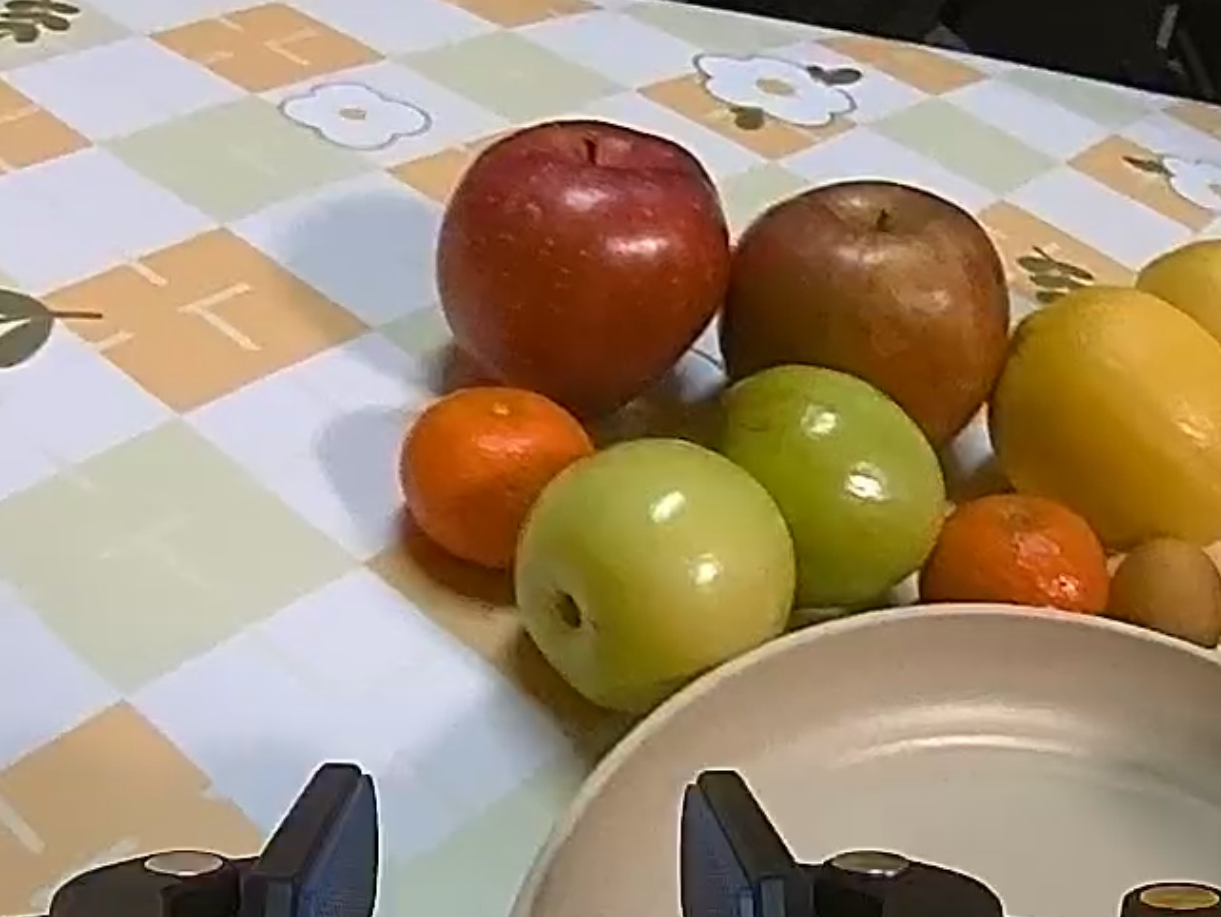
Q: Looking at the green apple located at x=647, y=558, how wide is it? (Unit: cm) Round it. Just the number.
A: 5
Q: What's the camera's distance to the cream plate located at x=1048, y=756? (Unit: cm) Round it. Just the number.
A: 25
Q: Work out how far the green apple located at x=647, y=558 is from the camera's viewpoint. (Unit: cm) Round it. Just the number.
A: 23
